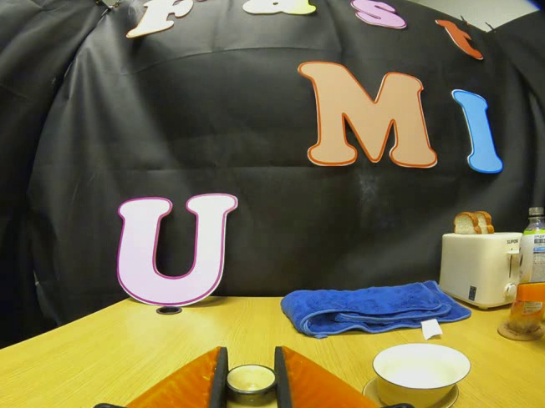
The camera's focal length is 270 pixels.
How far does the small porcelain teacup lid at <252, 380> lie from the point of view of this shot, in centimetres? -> 9.6
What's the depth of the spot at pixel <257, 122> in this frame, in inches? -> 23.9
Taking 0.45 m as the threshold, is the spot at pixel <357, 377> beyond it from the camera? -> No.
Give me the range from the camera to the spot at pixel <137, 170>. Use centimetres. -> 59.6
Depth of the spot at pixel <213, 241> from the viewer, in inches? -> 22.6
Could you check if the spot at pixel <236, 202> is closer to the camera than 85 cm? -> Yes.
